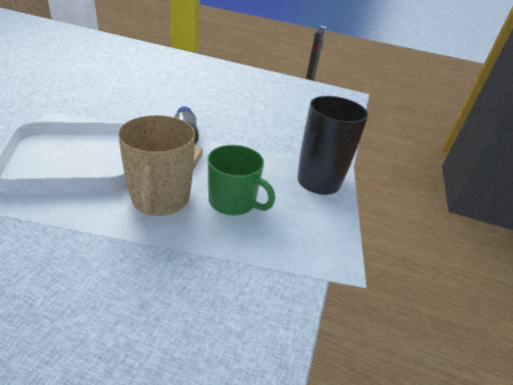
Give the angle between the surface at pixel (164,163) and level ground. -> 89°
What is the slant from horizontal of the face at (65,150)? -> 0°
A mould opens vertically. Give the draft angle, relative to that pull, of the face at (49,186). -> 0°
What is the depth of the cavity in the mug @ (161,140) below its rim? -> 0.106m
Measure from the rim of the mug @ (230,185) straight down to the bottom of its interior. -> 0.069m
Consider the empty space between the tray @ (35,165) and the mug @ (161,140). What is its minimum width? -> 0.008m
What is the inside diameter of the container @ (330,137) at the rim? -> 0.081m
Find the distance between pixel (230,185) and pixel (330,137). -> 0.159m
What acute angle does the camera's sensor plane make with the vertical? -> 38°
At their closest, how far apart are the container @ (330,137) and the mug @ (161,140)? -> 0.170m
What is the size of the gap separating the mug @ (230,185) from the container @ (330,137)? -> 0.078m
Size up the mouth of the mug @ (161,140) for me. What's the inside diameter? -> 0.094m
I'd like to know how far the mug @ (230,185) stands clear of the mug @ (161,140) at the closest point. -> 0.019m
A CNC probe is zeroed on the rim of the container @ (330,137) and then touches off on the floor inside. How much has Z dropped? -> 0.131m
